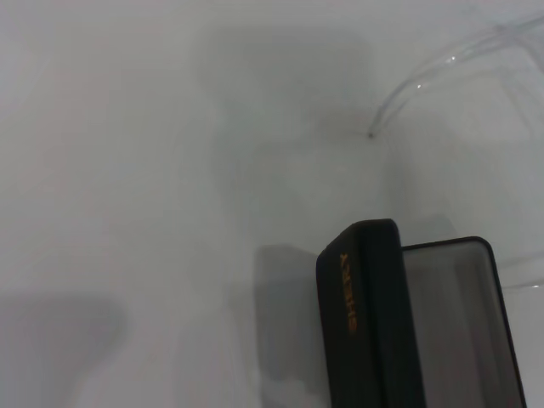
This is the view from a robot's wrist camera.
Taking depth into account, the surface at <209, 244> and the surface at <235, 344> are 51 millimetres apart.
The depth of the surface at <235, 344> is 247 millimetres.
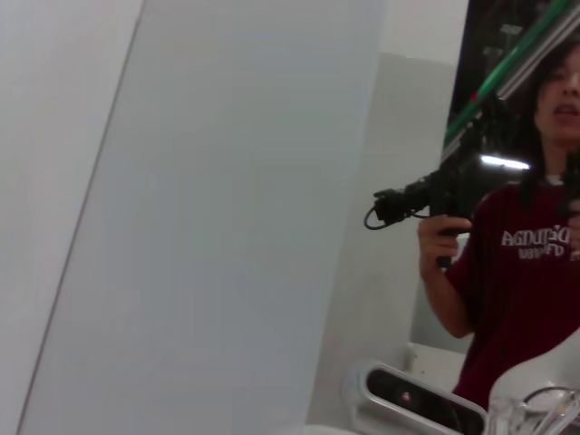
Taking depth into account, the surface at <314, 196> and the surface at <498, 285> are 522 millimetres apart.
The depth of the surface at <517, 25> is 4100 millimetres.
